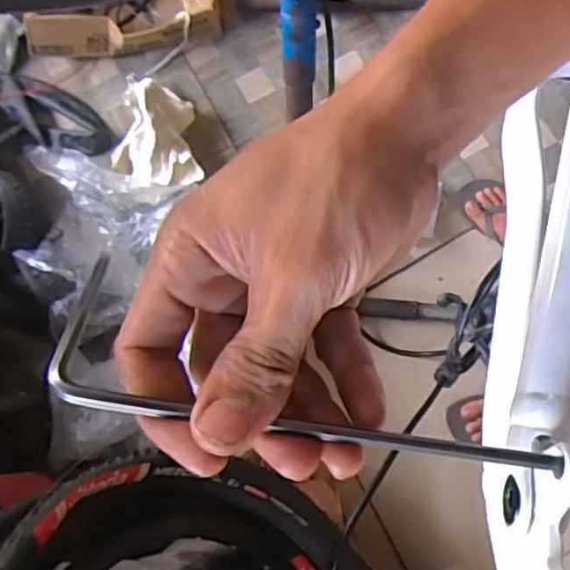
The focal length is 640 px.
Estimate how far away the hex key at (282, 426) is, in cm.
22.2
